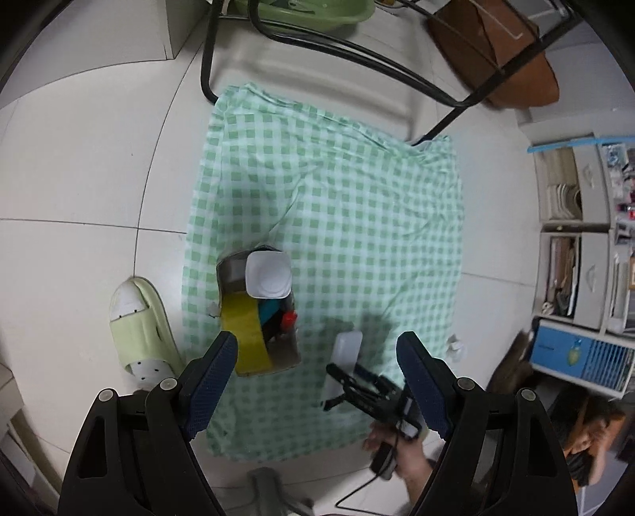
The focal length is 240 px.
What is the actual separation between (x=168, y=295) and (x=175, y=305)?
1.8cm

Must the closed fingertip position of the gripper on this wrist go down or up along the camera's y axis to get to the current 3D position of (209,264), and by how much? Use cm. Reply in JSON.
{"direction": "up", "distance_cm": 4.3}

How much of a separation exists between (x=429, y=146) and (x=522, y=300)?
813 millimetres

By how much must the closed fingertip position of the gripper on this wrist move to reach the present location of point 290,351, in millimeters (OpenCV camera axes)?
(-37, 79, 196)

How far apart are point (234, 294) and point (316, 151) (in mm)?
277

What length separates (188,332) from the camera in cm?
35.2

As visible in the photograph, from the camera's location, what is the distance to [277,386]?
40.9cm

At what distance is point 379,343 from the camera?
0.48 metres

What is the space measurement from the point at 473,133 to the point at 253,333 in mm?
826

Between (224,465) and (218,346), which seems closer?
(218,346)

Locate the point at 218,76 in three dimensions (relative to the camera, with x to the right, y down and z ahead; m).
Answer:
(-0.184, -0.360, 0.320)

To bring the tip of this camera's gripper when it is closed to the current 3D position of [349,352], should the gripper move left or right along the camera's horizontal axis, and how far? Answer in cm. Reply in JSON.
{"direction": "right", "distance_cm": 5.1}

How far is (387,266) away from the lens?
1.542 feet

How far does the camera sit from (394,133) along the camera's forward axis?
18.11 inches

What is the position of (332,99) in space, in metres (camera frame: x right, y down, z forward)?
(0.031, -0.342, 0.404)

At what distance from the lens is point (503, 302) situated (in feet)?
2.27

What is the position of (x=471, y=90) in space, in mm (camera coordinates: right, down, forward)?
(571, -662, 579)

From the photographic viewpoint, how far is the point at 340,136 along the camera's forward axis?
1.289 ft

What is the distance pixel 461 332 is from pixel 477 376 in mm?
273

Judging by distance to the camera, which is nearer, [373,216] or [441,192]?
[373,216]

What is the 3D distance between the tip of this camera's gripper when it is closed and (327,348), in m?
0.33

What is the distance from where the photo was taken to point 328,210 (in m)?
0.41

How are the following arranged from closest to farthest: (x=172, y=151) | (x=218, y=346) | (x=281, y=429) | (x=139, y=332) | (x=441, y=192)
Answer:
(x=218, y=346) → (x=139, y=332) → (x=172, y=151) → (x=281, y=429) → (x=441, y=192)

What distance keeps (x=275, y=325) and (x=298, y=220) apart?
17.5 centimetres

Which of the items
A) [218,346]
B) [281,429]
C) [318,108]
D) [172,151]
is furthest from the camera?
[281,429]

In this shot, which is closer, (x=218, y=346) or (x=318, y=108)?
(x=218, y=346)

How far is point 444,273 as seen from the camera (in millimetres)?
527
